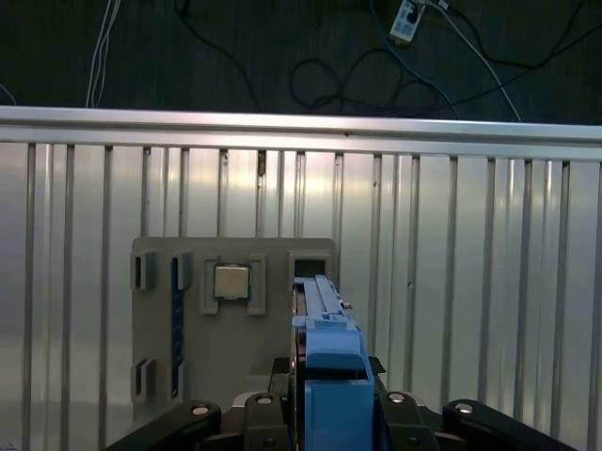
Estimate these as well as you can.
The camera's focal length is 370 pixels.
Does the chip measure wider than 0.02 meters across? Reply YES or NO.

YES

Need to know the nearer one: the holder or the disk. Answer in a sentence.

The disk is closest.

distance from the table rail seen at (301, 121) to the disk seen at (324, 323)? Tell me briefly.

Around 0.290 meters.

